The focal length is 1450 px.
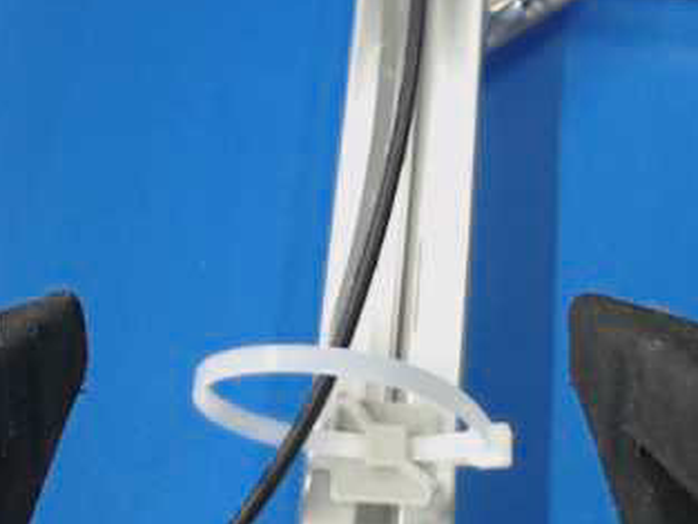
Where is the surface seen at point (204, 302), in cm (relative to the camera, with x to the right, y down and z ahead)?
(-3.1, 0.9, 31.3)

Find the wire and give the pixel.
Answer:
(382, 192)

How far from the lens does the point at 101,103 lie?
1.101 feet

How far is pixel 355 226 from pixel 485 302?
0.038 metres

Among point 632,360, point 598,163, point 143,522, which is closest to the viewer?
point 632,360

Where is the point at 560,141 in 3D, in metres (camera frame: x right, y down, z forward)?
(0.049, -0.028, 0.334)

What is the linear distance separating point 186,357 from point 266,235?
0.112 feet

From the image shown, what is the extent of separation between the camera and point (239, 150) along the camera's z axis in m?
0.332

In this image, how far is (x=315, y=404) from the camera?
0.265 m

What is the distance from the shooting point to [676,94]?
342mm

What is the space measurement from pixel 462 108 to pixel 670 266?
61 mm

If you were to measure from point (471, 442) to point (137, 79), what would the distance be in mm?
131

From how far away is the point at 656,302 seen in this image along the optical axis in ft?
1.041

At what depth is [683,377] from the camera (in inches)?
4.67

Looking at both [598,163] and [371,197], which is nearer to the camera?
[371,197]

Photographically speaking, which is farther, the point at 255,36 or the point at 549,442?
the point at 255,36

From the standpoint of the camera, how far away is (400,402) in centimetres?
27.3

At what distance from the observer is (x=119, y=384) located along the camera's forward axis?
0.303 meters
